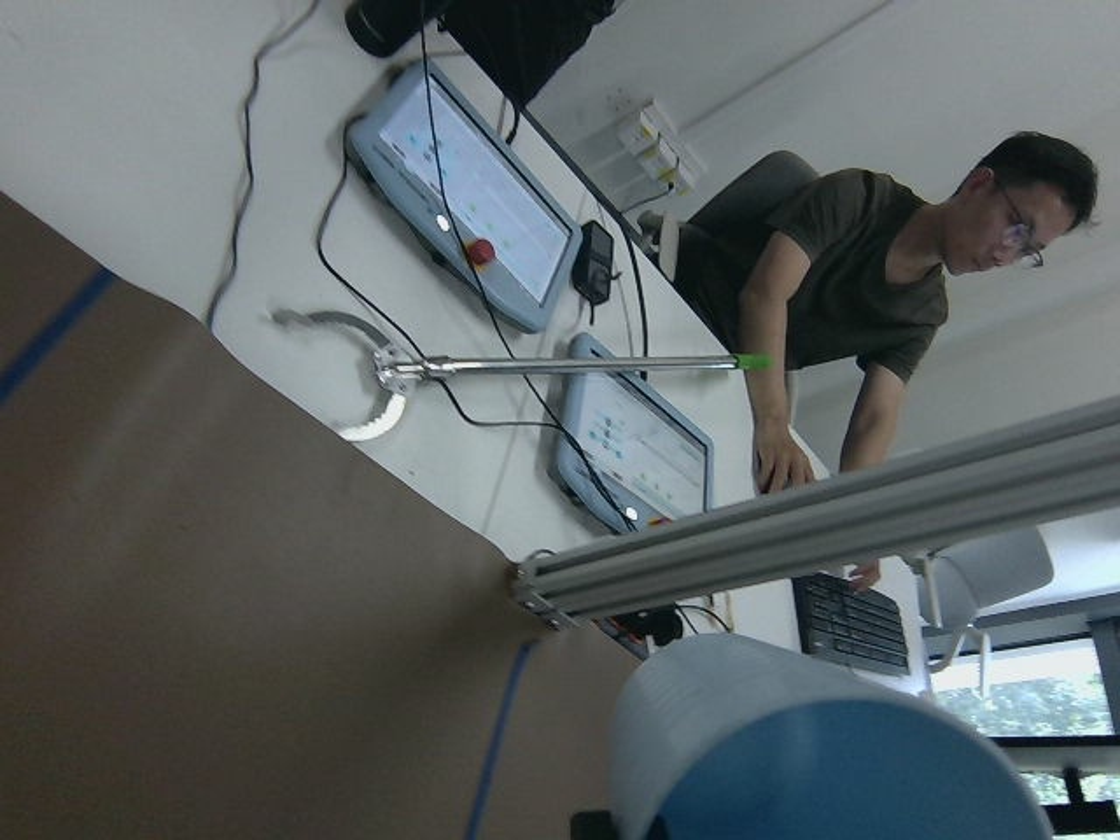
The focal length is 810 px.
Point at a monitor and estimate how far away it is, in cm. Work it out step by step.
Location: (518, 235)
Opposite edges: (381, 99), (555, 297)
Apparent span = sqrt((555 - 381)^2 + (297 - 99)^2) = 264 px
True span: about 28.4 cm
Depth = focal length * true span / apparent span = 810 * 28.4 / 264 = 87.1 cm
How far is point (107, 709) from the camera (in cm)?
40.3
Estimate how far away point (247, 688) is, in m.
0.460
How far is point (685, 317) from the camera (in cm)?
128.9
